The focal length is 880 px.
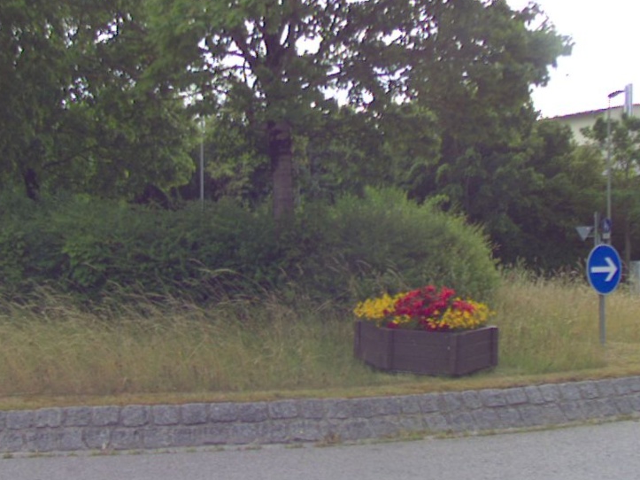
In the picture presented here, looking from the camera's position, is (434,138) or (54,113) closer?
(434,138)

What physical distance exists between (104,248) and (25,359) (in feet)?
10.8

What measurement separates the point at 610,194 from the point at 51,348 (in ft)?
110

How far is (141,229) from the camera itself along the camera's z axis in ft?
34.8

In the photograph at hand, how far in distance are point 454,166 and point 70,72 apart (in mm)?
22855

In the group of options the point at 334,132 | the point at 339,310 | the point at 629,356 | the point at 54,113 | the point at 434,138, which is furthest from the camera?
the point at 54,113

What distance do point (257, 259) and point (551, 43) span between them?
14.1 ft

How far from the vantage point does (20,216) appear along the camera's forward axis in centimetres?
1055

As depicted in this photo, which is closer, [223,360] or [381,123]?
[223,360]

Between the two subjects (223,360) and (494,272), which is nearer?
(223,360)

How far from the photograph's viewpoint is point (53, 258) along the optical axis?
10.8m

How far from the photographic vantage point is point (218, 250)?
10790 mm

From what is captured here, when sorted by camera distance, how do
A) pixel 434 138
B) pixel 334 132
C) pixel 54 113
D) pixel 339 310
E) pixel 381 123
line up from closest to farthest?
pixel 339 310 < pixel 434 138 < pixel 381 123 < pixel 334 132 < pixel 54 113

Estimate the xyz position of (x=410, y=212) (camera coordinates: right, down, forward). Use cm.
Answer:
(130, -39, 1326)

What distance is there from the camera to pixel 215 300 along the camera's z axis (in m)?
10.6

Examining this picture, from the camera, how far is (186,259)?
10.7m

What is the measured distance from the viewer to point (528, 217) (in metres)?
38.4

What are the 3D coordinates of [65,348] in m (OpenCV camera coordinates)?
(-2.11, 0.87, 7.13)

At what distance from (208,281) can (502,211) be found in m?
26.6

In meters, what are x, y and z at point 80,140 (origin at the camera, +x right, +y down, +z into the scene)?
(-6.50, -2.63, 23.45)

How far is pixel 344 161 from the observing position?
46.3 ft

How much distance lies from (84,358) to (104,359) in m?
0.28

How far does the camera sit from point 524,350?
29.6 feet
